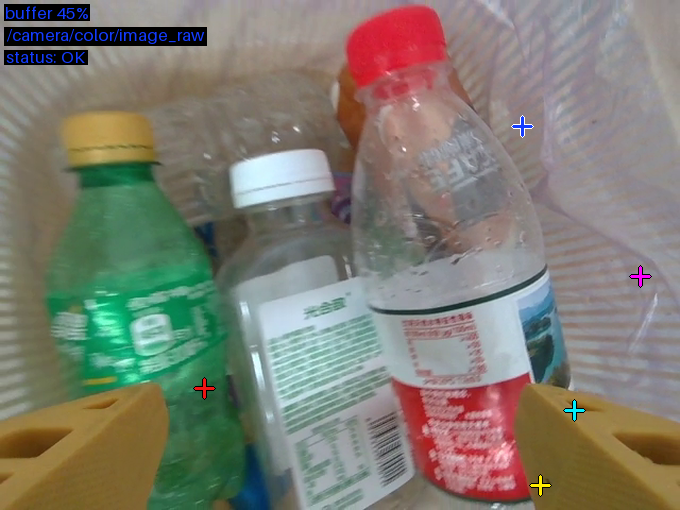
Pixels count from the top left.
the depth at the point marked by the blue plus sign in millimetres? 190 millimeters
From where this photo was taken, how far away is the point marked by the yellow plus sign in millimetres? 84 millimeters
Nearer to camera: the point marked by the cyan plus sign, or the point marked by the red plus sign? the point marked by the cyan plus sign
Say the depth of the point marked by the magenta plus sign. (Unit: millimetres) 145 millimeters
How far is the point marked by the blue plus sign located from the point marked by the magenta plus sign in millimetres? 83 millimeters
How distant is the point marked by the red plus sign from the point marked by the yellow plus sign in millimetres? 112 millimeters
